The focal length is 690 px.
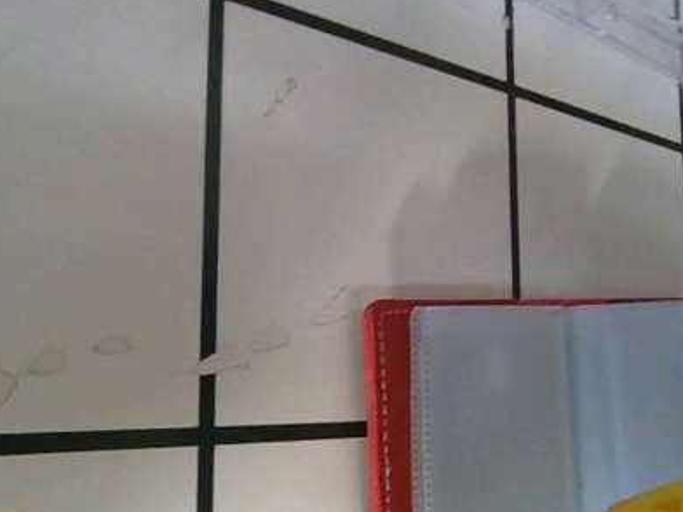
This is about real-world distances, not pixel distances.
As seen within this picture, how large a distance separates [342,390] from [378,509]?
0.029 meters

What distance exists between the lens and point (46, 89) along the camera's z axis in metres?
0.132

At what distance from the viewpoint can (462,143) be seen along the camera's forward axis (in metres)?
0.201

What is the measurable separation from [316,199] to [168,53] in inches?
1.85

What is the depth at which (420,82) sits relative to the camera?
7.64 inches

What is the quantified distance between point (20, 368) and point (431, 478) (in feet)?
0.319

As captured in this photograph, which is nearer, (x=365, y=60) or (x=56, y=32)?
(x=56, y=32)

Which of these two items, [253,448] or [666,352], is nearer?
[253,448]

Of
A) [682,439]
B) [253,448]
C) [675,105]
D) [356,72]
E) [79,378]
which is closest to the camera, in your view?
[79,378]

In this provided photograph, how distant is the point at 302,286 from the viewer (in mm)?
161

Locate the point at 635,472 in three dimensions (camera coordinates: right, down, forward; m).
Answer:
(0.089, 0.066, 0.212)

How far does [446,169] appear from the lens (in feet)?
0.642

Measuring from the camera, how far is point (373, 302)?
168 millimetres

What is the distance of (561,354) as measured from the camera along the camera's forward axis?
203mm

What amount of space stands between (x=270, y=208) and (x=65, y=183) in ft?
0.153

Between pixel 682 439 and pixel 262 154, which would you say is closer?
pixel 262 154

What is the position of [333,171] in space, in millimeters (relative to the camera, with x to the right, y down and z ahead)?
(-2, -21, 171)

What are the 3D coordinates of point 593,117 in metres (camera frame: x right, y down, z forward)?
(0.084, -0.046, 0.242)

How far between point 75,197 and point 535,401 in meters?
0.131

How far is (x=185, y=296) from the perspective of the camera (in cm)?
14.3

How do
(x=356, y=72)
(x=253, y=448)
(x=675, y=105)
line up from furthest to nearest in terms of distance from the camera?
(x=675, y=105)
(x=356, y=72)
(x=253, y=448)

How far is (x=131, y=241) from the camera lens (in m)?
0.138
